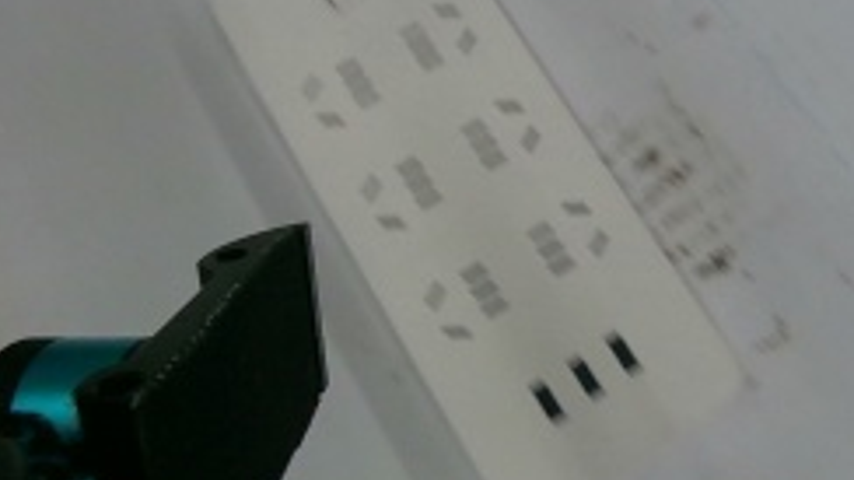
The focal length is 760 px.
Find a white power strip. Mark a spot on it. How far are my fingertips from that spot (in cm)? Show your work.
Where the fingertips would meet: at (605, 260), depth: about 11.2 cm
White power strip: at (481, 190), depth: about 24.9 cm
Ahead = object depth - fingertip depth = 24.9 - 11.2 = 13.7 cm
Right of the fingertips: about -3.0 cm
Down from the fingertips: about -1.5 cm
Total distance = sqrt(ahead^2 + right^2 + down^2) = sqrt(13.7^2 + (-3.0)^2 + (-1.5)^2) = 14.1 cm
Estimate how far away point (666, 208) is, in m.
0.276
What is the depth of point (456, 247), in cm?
24.5
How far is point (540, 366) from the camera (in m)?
0.235
